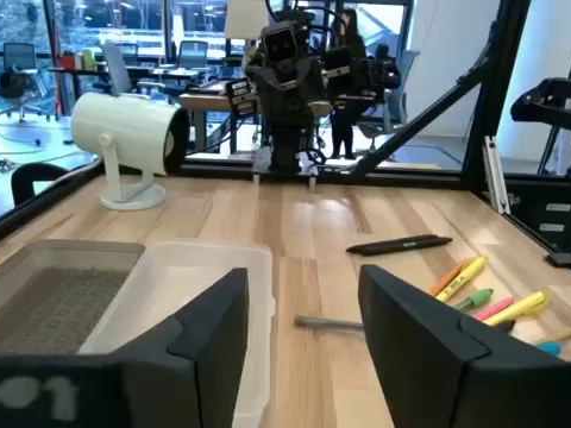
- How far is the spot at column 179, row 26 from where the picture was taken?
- Approx. 3.98 m
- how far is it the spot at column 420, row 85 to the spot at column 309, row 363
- Approx. 4.01 m
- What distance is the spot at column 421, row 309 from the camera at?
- Approx. 0.08 m
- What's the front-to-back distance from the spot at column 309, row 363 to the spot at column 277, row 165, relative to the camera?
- Approx. 0.43 m
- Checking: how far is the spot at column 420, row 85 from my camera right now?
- Approx. 3.84 m
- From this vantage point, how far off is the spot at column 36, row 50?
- Approx. 4.25 m
